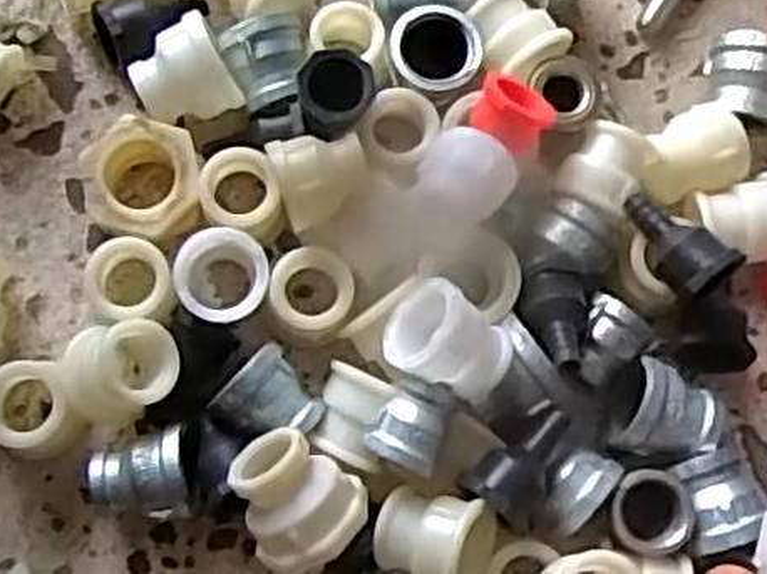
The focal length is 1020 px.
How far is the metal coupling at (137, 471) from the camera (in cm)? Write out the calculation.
Endpoints: (85, 478), (186, 478)
Physical size ≈ 4.4 cm
Apparent size = 186 − 85 = 101 px
Distance = focal length × physical size ÷ apparent size = 1020 × 4.4 ÷ 101 = 44.4 cm
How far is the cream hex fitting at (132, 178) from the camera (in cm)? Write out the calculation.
Endpoints: (137, 115), (138, 236)
Physical size ≈ 5.5 cm
Apparent size = √((138 − 137)² + (236 − 115)²) = 121 px
Distance = focal length × physical size ÷ apparent size = 1020 × 5.5 ÷ 121 = 46.4 cm
